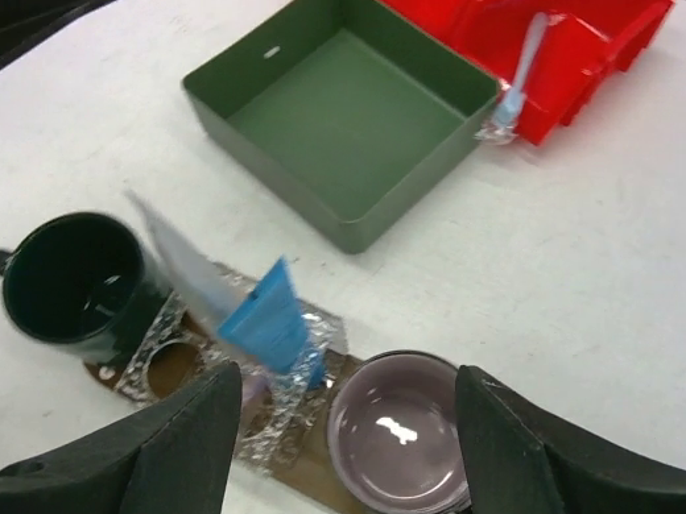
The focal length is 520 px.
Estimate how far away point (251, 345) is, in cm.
25.3
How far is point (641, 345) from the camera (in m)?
0.401
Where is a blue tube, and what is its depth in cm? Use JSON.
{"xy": [267, 326], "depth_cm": 25.4}
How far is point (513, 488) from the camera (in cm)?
9.6
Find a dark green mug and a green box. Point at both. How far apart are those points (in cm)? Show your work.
Dark green mug: pixel (85, 289), depth ≈ 38.4 cm
Green box: pixel (348, 108), depth ≈ 49.0 cm
Gap in the image plane ≈ 26.2 cm
Depth gap = 49.0 - 38.4 = 10.6 cm
Straight-line distance = sqrt(gap in the image plane^2 + depth gap^2) = sqrt(26.2^2 + 10.6^2) = 28.3 cm
